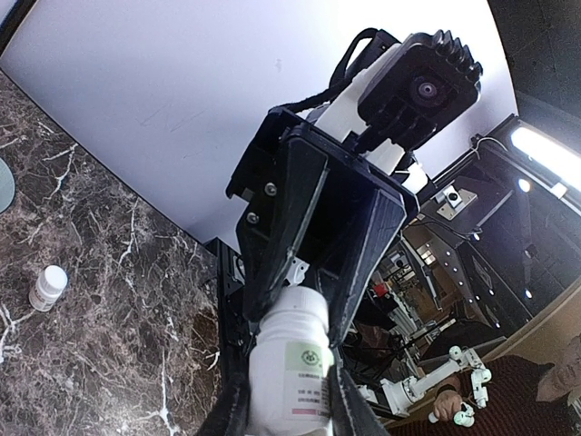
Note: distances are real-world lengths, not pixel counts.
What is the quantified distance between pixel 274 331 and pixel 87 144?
677 mm

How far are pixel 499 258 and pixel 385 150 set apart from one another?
544.4 cm

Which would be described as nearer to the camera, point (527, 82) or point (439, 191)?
point (439, 191)

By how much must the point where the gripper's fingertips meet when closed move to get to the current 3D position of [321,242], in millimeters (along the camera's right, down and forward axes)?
(20, -40, 87)

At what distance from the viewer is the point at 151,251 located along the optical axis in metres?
0.534

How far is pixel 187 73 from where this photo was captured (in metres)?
0.556

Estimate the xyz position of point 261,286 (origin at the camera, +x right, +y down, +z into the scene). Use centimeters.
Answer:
(-0.7, 2.4, 10.9)

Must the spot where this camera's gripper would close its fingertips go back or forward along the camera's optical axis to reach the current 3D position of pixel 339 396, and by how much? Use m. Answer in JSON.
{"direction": "back", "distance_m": 0.017}

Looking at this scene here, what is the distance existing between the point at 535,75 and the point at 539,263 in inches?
103.95

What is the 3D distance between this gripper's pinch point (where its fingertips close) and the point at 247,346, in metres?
0.514

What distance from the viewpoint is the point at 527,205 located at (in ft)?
10.767

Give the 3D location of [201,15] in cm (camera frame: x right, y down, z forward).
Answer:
(-15.8, -39.2, 50.0)

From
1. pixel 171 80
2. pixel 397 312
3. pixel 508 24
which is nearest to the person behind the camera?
pixel 171 80

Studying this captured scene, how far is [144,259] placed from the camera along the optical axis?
0.505 meters

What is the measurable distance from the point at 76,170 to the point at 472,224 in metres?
0.889

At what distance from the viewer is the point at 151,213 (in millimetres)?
611

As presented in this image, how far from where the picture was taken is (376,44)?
18.9 centimetres

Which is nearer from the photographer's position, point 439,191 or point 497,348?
point 439,191

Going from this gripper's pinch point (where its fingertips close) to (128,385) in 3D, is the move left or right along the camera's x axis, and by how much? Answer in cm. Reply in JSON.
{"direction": "left", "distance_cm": 19.6}

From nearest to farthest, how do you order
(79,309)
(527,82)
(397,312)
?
(79,309) < (527,82) < (397,312)

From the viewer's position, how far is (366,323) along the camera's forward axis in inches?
138.01

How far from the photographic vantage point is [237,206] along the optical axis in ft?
2.471

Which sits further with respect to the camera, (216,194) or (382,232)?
(216,194)

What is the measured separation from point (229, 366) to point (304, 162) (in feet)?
1.559

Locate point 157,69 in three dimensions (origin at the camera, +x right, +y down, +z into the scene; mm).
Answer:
(-250, -298, 538)

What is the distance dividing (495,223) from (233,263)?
484.2 centimetres

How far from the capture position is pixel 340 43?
57.3 cm
